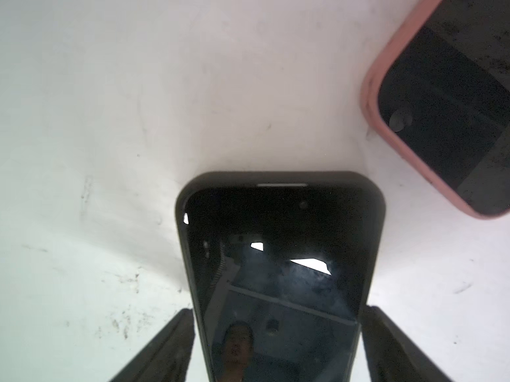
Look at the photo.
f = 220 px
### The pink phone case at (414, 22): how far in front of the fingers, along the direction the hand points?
approx. 1.0 centimeters

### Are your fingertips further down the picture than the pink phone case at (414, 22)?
yes

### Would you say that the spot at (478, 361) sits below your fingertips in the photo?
yes

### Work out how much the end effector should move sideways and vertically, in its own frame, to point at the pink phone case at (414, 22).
right by 3.6 centimeters / up by 10.0 centimeters

